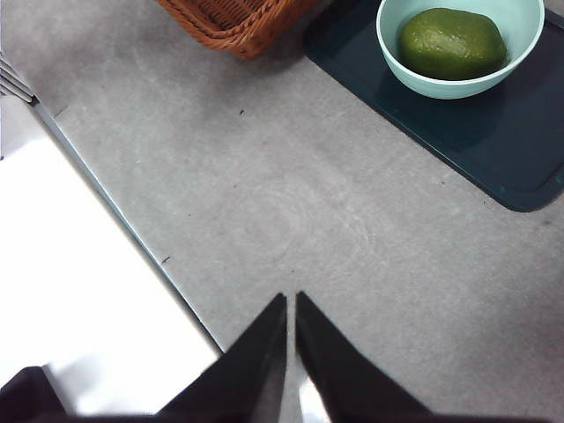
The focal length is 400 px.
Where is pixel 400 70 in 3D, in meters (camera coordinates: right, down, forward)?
(0.085, -0.106, 0.302)

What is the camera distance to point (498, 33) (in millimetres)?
305

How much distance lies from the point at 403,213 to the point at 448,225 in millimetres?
36

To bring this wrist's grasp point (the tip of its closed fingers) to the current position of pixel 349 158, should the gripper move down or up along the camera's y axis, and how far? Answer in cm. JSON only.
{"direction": "up", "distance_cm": 7.6}

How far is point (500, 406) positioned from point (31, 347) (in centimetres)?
39.0

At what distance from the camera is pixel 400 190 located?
0.332m

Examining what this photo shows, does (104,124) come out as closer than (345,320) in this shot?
No

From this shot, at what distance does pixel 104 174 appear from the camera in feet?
1.322

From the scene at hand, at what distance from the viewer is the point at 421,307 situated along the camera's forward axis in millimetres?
303

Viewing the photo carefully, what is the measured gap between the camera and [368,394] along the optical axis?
7.1 cm

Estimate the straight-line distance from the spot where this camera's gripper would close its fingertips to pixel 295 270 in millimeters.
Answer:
209

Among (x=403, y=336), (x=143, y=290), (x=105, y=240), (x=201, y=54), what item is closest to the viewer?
(x=403, y=336)

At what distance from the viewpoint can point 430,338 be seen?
0.295 m

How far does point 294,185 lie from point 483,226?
156 mm

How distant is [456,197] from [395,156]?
6.1cm

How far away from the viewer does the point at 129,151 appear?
405mm

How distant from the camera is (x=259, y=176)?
36.4 centimetres

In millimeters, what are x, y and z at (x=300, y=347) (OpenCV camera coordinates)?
(3, 37, 108)

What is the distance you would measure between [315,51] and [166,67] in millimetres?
162

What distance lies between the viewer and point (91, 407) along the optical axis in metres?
0.333

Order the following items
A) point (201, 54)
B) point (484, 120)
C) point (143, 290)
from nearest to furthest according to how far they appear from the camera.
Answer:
point (484, 120) → point (143, 290) → point (201, 54)

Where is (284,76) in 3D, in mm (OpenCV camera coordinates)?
(-5, -132, 391)

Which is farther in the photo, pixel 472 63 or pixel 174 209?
pixel 174 209

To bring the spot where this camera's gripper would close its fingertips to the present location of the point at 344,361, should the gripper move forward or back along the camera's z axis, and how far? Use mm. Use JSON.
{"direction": "back", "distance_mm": 42}

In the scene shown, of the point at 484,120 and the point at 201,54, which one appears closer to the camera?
the point at 484,120

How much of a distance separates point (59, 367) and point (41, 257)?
107mm

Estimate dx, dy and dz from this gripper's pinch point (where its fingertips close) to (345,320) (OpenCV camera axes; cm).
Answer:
(4.3, 5.7, 18.9)
